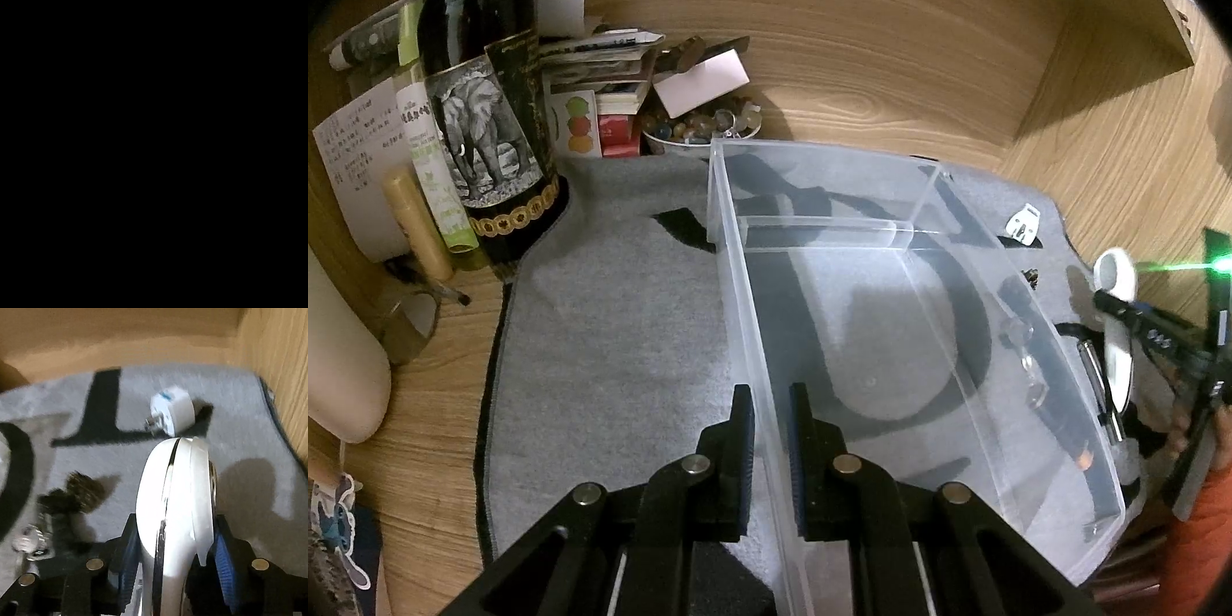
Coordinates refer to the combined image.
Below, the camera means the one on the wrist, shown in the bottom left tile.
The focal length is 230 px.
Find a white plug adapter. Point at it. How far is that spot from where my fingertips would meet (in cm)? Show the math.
Where the fingertips would meet: pixel (177, 528), depth ~ 12.9 cm
White plug adapter: pixel (174, 411), depth ~ 20.4 cm
Forward = object depth - fingertip depth = 20.4 - 12.9 = 7.5 cm
Right of the fingertips ~ -0.2 cm
Down from the fingertips ~ -8.6 cm
Straight-line distance = sqrt(forward**2 + right**2 + down**2) = sqrt(7.5**2 + (-0.2)**2 + (-8.6)**2) = 11.4 cm
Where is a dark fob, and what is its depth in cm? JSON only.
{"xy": [85, 490], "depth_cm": 16.4}
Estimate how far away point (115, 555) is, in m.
0.081
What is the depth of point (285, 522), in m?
0.156
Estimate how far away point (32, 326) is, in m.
0.254
